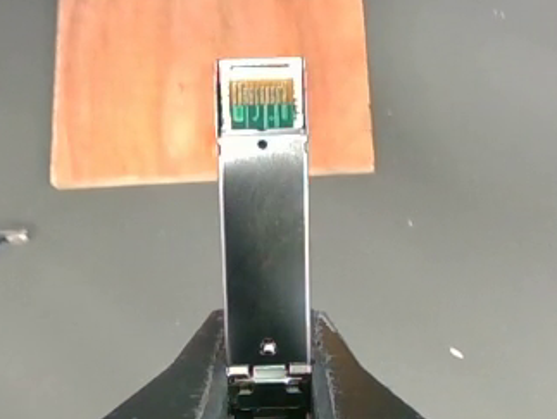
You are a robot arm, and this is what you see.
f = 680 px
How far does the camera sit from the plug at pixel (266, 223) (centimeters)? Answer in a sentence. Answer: Relative to the camera, the plug at pixel (266, 223) sits at a depth of 11.8 cm.
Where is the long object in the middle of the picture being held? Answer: It is held between the two dark gripper fingers at the bottom.
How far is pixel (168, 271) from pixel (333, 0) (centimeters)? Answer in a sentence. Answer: Between pixel (168, 271) and pixel (333, 0), the distance is 22.5 cm.
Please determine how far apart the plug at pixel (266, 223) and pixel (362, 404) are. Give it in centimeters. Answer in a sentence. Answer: A straight line from the plug at pixel (266, 223) to pixel (362, 404) would be 3.8 cm long.
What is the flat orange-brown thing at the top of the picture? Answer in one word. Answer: Board
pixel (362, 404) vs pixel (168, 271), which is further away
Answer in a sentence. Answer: Between pixel (362, 404) and pixel (168, 271), the greater distance from the camera belongs to pixel (168, 271).
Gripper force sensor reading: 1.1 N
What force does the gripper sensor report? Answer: 1.1 N
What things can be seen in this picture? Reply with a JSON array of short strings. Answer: ["metal module with gold contacts", "wooden board", "gripper fingers", "small metallic object", "grey surface"]
